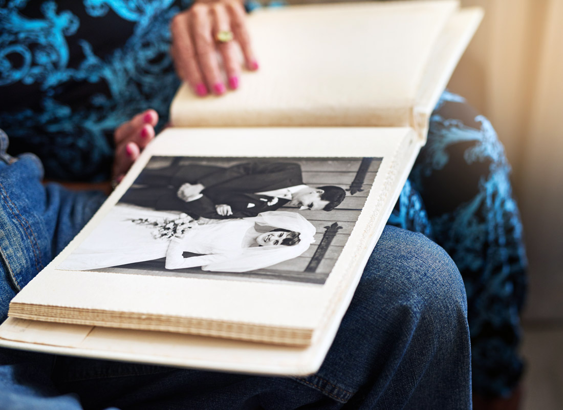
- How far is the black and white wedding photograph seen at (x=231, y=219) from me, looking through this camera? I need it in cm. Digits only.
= 55.9
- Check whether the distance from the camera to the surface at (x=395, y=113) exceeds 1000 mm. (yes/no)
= No
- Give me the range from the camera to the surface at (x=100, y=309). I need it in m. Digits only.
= 0.490
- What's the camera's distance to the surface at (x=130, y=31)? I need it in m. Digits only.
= 0.791
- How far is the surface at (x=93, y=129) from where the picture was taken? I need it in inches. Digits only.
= 32.1
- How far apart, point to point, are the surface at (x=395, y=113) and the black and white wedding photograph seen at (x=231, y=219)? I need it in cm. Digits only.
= 19.3
